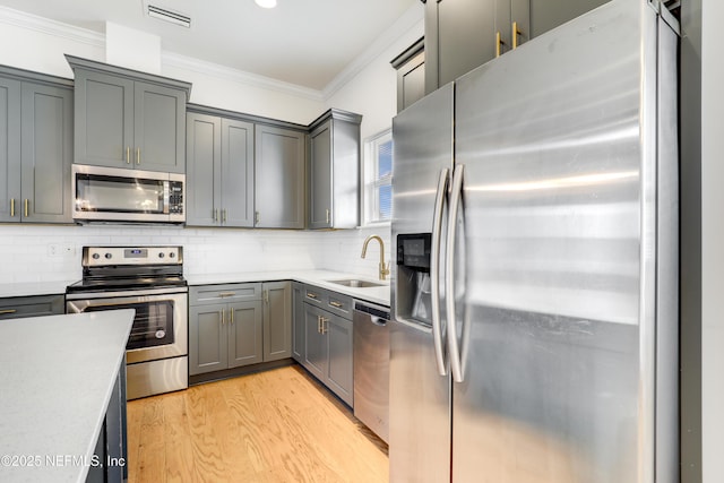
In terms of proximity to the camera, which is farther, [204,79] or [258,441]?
[204,79]

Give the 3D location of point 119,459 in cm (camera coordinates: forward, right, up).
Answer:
(140, -98, -88)

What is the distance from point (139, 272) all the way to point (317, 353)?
5.69 feet

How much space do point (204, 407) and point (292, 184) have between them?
218cm

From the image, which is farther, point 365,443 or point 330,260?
point 330,260

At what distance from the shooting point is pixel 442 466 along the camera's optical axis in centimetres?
125

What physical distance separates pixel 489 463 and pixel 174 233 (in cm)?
323

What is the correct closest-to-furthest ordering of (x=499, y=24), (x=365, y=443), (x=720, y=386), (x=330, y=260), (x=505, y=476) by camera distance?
(x=720, y=386) → (x=505, y=476) → (x=499, y=24) → (x=365, y=443) → (x=330, y=260)

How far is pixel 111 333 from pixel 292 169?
2.66m

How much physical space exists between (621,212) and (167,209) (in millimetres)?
3106

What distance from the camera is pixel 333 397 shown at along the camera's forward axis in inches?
106

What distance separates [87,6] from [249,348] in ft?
9.93

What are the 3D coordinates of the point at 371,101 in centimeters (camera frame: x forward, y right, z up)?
(326, 9, 132)

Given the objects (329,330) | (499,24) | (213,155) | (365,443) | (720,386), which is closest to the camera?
(720,386)

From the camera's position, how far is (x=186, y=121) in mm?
3066

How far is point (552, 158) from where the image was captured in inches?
36.0

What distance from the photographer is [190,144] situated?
314 centimetres

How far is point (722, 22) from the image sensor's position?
804 millimetres

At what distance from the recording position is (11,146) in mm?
2549

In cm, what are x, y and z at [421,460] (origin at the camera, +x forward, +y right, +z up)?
(136, 23, -86)

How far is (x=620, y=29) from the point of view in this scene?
31.5 inches

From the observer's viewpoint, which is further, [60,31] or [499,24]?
[60,31]

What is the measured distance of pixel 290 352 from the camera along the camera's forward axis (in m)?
3.31
